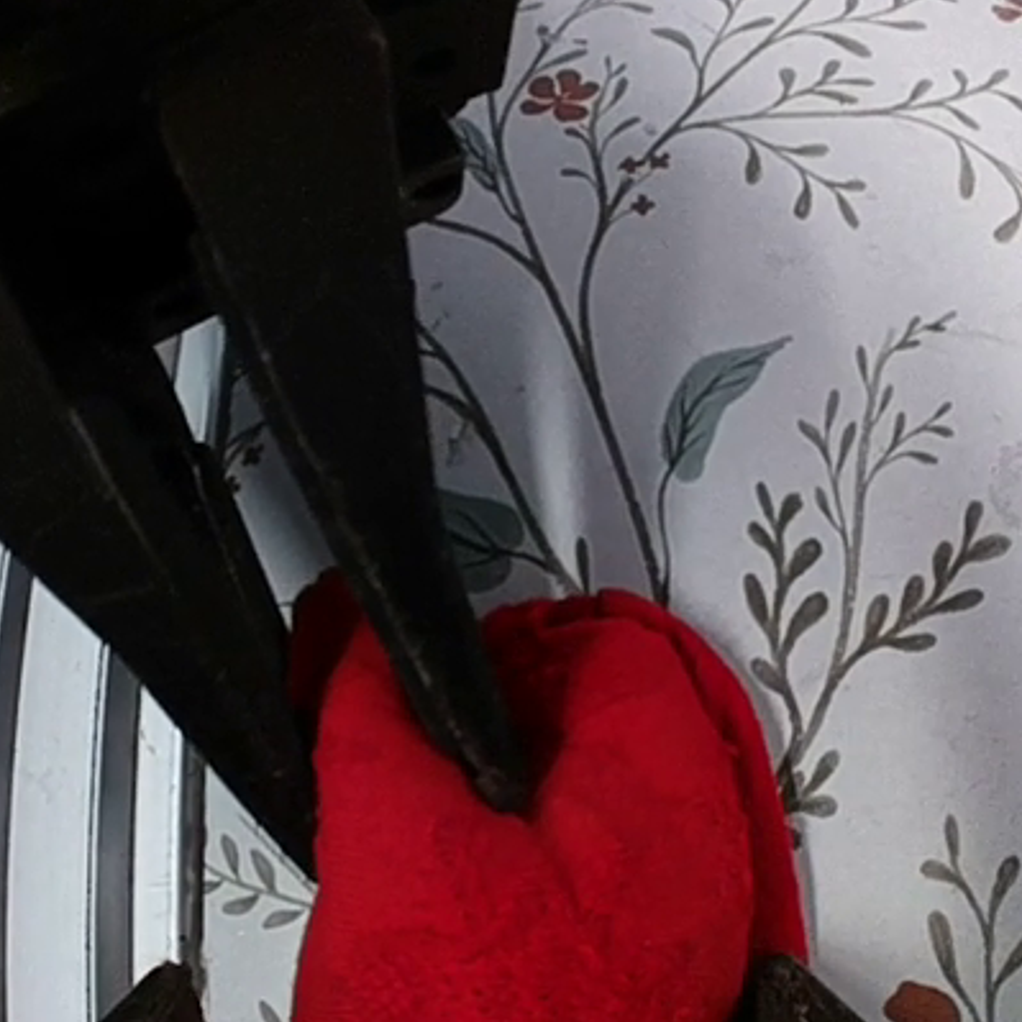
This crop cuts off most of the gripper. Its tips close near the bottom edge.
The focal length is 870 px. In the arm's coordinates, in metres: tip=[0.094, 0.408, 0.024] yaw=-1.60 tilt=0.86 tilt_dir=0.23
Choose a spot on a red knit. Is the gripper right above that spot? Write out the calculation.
Red knit: at (521, 982)
Spot straight below the gripper: (472, 1007)
Gap right in the image ≈ 0.012 m
Gap up in the image ≈ 0.005 m
Image right, in the arm's axes = (cos(yaw), sin(yaw)) = (cos(-1.60), sin(-1.60)) = (-0.029, -1.000)
Image up, in the arm's axes = (-sin(yaw), cos(yaw)) = (1.000, -0.029)
Move = gap right * image right + gap up * image up = 0.012 * (-0.029, -1.000) + 0.005 * (1.000, -0.029) = (0.005, -0.012) m
Goal = tip + move = (0.094, 0.408) + (0.005, -0.012) = (0.099, 0.396) m
Length of the move = sqrt(0.005^2 + (-0.012)^2) = 0.013 m
Lined up (within 0.02 m)? 0.013 < 0.02, so yes
